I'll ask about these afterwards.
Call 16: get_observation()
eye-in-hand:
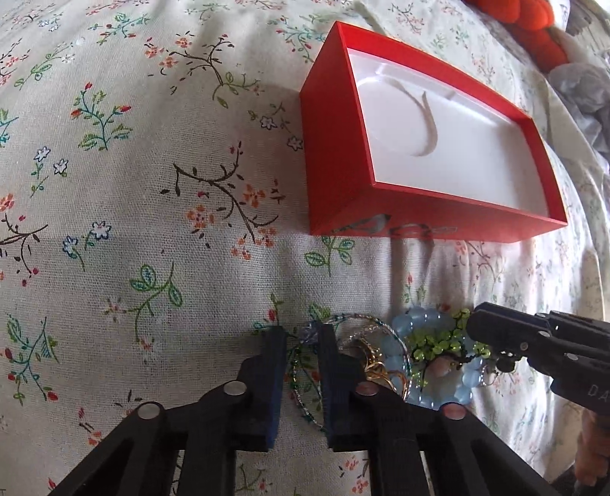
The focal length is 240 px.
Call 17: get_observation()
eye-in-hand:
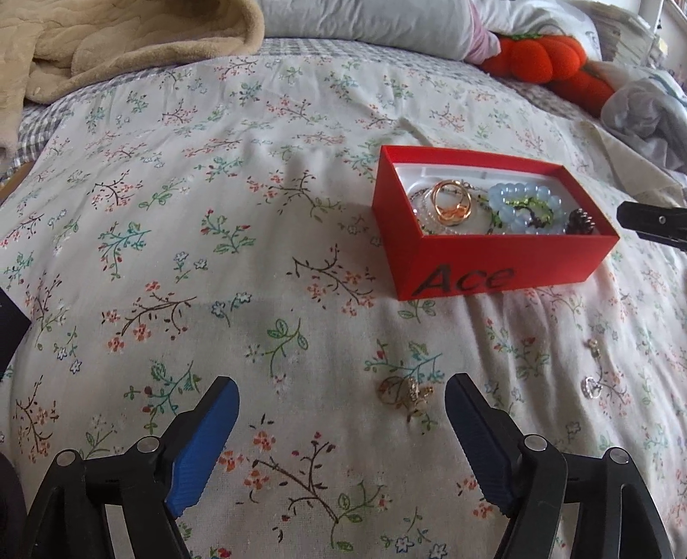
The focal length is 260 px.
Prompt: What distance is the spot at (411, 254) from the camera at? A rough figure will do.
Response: Around 167 mm

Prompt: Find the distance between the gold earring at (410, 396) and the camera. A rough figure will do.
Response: Around 157 mm

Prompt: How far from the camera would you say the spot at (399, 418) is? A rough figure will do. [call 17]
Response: Around 150 mm

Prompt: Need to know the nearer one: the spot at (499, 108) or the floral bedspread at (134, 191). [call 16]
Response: The floral bedspread at (134, 191)

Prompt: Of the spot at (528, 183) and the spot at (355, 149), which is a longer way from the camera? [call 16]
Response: The spot at (528, 183)

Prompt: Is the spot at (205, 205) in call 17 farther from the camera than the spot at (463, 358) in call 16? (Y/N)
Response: Y

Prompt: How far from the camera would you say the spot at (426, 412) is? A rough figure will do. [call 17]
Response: Around 153 mm

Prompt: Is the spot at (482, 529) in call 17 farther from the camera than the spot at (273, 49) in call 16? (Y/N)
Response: N

